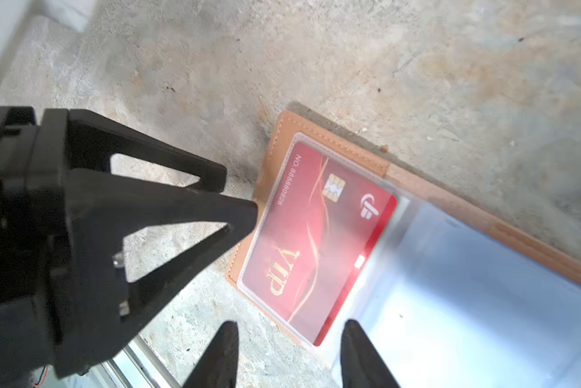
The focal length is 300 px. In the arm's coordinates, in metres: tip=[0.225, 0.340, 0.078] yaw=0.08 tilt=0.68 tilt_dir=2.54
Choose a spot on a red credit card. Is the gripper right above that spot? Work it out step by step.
Red credit card: pixel (330, 212)
Where the gripper would land: (344, 273)
Offset right in the picture ≈ -0.007 m
Offset up in the picture ≈ 0.028 m
Picture right, in the arm's axes = (cos(yaw), sin(yaw)) = (cos(0.08), sin(0.08)) = (0.997, 0.080)
Picture up, in the arm's axes = (-sin(yaw), cos(yaw)) = (-0.080, 0.997)
Move = offset right * picture right + offset up * picture up = -0.007 * (0.997, 0.080) + 0.028 * (-0.080, 0.997) = (-0.009, 0.027) m
Goal = tip + move = (0.225, 0.340) + (-0.009, 0.027) = (0.216, 0.367) m
Distance to move = sqrt((-0.009)^2 + 0.027^2) = 0.028 m
Lined up (within 0.02 m)? 0.028 >= 0.02, so no
